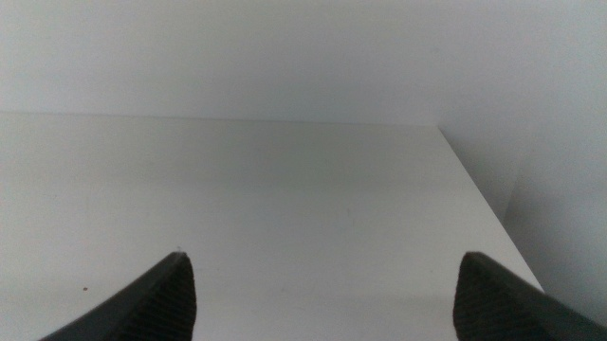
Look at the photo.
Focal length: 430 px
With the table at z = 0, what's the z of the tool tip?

16 cm

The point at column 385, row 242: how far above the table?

0 cm

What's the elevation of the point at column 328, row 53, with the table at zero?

11 cm

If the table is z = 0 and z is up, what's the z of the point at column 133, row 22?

14 cm

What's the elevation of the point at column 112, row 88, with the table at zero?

5 cm

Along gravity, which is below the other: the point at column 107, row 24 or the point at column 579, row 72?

the point at column 579, row 72

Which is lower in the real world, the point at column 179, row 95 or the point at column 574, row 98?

the point at column 179, row 95

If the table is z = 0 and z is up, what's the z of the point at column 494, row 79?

8 cm

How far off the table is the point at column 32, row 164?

0 cm

